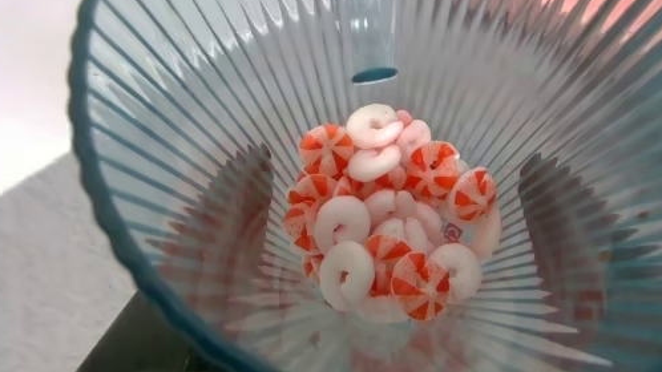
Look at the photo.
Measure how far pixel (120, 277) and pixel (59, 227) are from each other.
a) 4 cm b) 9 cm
b) 9 cm
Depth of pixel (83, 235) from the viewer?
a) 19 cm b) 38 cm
b) 38 cm
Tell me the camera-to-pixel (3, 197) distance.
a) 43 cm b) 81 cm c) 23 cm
a) 43 cm
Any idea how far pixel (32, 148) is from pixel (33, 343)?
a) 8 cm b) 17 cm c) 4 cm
b) 17 cm
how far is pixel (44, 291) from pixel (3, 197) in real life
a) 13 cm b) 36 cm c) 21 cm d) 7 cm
a) 13 cm
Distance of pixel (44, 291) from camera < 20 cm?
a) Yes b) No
b) No
